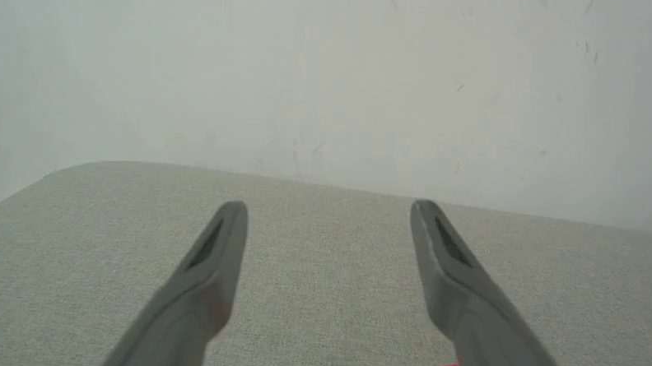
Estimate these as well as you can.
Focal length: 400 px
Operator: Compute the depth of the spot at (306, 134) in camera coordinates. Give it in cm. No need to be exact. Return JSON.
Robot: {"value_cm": 67}
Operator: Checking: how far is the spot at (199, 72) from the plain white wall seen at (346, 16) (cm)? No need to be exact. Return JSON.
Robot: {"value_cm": 25}
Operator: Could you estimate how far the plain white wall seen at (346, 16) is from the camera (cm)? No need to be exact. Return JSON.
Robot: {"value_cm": 59}
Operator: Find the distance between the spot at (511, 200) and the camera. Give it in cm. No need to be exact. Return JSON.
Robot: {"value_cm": 68}
